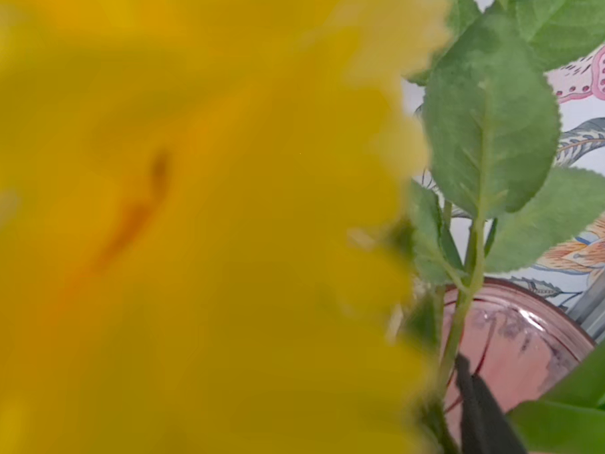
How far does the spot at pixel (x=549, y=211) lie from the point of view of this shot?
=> Roughly 13.4 cm from the viewpoint.
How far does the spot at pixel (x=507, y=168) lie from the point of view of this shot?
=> Roughly 11.8 cm from the viewpoint.
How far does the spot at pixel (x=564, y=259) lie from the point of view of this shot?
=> Roughly 41.7 cm from the viewpoint.
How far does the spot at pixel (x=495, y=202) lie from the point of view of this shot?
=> Roughly 12.6 cm from the viewpoint.
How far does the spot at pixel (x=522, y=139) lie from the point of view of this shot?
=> Roughly 11.2 cm from the viewpoint.
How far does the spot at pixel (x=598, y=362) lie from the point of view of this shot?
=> Roughly 15.6 cm from the viewpoint.
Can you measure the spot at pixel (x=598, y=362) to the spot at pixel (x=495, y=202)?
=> Around 8.0 cm, point to point.
